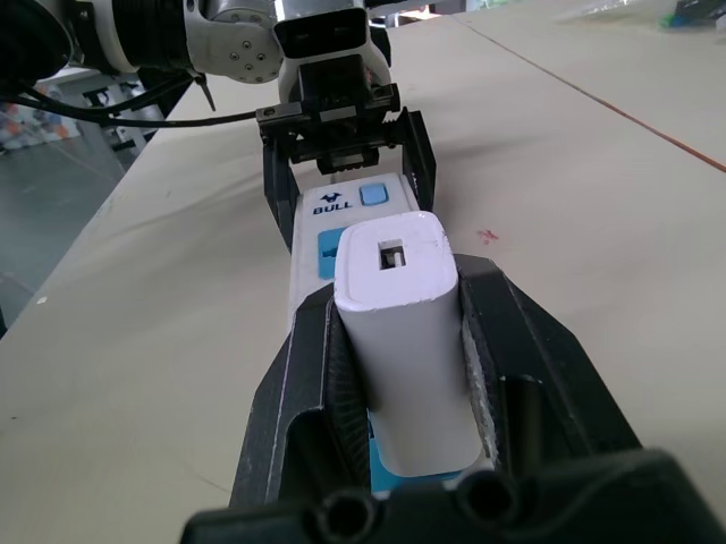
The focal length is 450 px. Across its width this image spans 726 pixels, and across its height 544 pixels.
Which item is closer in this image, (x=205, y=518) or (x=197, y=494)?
(x=205, y=518)

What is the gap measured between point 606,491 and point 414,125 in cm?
20.9

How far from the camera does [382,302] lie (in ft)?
0.25

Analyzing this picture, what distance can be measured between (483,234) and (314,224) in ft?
0.29

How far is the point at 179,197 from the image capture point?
325mm

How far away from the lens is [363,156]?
0.25 m

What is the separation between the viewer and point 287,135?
228 mm

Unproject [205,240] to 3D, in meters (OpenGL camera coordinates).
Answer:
(-0.093, 0.019, -0.273)

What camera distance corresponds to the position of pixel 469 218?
23.6cm

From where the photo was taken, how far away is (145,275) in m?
0.25

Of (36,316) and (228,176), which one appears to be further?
(228,176)

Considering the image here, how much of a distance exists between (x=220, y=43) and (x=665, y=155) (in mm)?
271

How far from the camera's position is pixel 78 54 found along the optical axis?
10.82 inches

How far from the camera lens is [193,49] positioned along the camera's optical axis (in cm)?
27.8

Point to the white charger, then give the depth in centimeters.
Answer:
[404,340], 7.8 centimeters

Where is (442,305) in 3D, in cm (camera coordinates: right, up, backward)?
(1.4, -0.6, -7.6)

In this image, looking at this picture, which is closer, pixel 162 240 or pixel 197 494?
pixel 197 494

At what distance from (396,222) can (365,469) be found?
0.05m
